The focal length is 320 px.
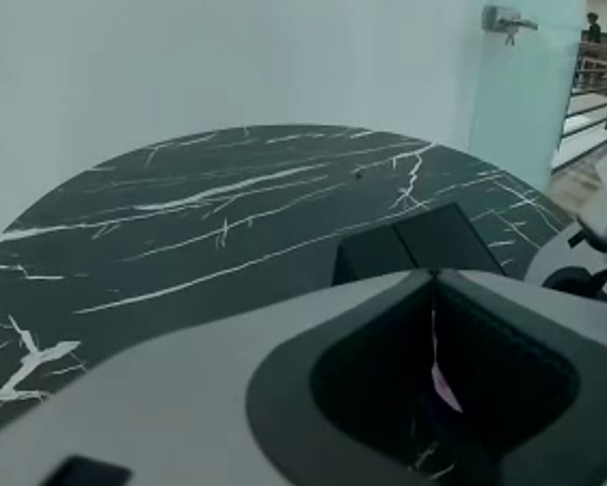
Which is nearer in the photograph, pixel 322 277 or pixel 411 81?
pixel 322 277

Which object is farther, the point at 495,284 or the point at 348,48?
the point at 348,48

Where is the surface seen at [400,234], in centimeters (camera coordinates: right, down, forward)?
(7.6, -0.5, 26.2)

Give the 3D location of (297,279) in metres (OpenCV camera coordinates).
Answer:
(-0.007, 0.038, 0.374)

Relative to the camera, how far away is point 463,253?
26.0cm

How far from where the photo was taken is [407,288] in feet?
0.334

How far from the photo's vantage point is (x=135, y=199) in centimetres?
50.2

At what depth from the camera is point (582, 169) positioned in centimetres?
187.2

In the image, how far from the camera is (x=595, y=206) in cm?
11.4

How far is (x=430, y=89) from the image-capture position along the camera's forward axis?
33.60 inches

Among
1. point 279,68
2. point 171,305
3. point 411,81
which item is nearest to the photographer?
point 171,305

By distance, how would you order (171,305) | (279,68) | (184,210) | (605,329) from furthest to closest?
(279,68) > (184,210) > (171,305) > (605,329)

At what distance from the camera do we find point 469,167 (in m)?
0.547

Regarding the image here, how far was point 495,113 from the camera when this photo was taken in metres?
0.981

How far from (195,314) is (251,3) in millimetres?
607

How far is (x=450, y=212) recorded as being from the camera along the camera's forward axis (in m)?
0.280

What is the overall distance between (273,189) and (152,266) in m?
0.208

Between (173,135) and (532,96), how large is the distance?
4.184ft

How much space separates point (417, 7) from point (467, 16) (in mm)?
203

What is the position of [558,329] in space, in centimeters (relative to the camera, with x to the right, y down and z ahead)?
(5.6, 2.6, 6.5)

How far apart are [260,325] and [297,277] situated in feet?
0.932

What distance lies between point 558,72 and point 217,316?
154.4cm

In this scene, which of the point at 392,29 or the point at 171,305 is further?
the point at 392,29
